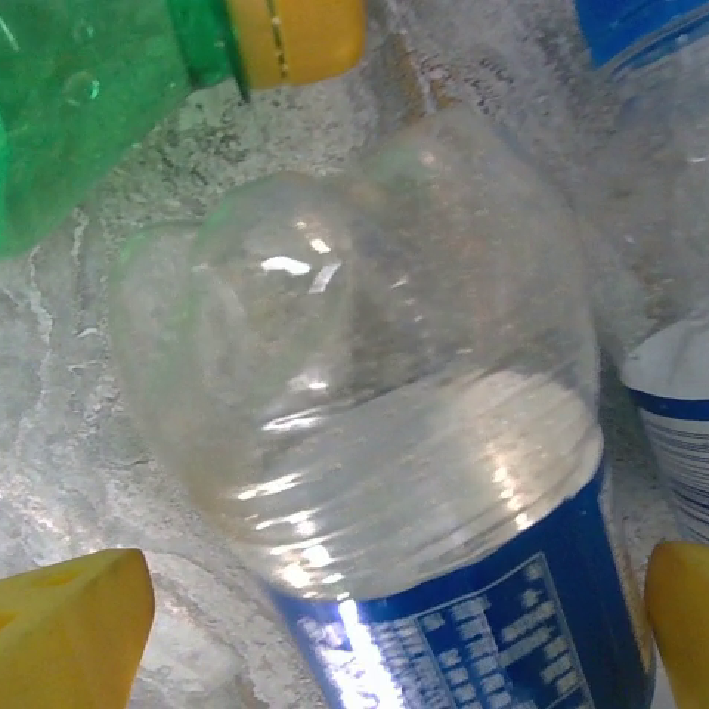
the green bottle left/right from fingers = Left by 43 millimeters.
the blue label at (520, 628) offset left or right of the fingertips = Right by 15 millimeters.
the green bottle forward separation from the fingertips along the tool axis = 6 millimeters.
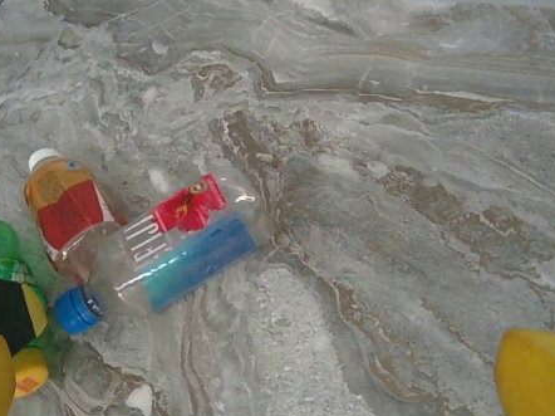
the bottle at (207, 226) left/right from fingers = Left by 28 millimeters.
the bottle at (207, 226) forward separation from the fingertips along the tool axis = 210 millimeters.
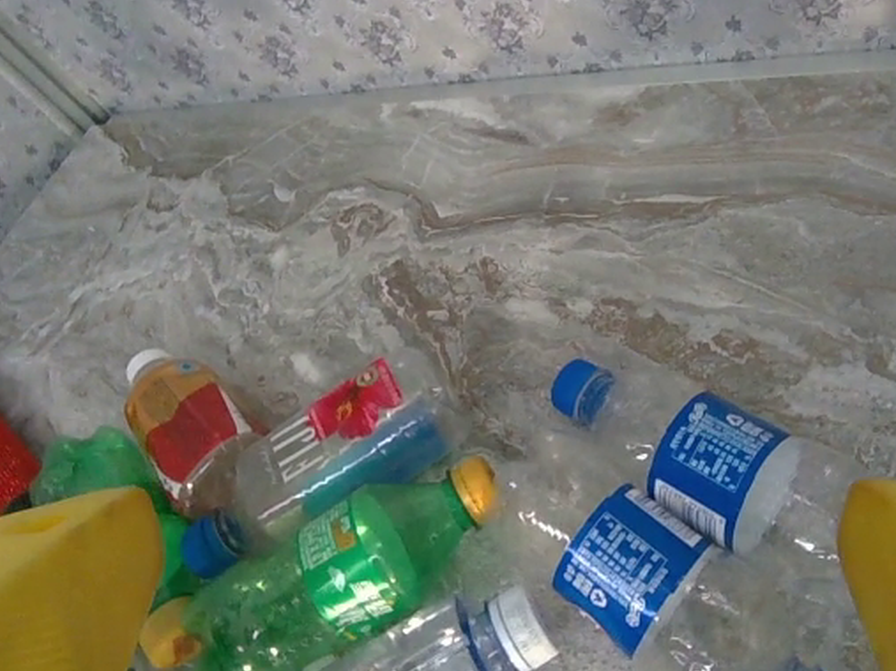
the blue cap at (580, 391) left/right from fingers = Right by 43 millimeters.
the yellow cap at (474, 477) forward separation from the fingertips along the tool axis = 180 millimeters.
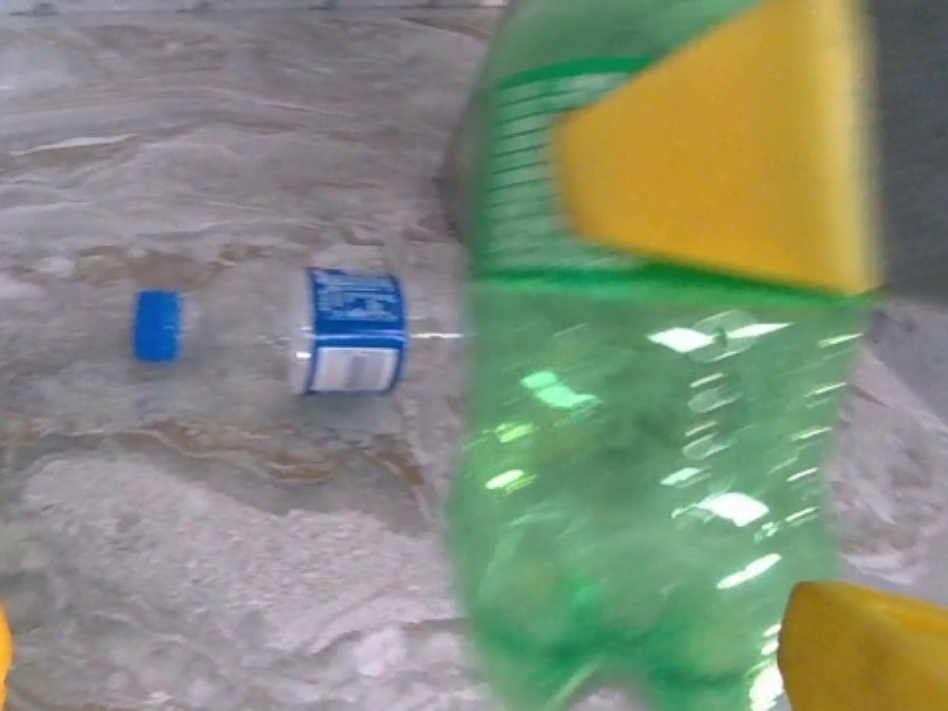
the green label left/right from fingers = Right by 19 millimeters.
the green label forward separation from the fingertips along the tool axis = 35 millimeters.
